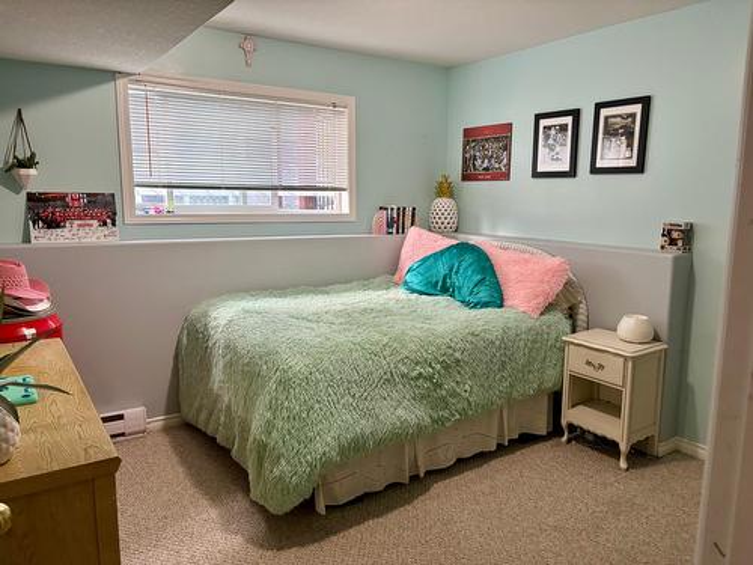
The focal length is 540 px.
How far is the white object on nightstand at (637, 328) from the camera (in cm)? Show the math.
Edges: (615, 330), (654, 330)
Real size ≈ 19.9 cm
Size in pixels = 654 − 615 = 39 px
Distance from the camera = focal length × real size / size in pixels = 540 × 19.9 / 39 = 275.5 cm
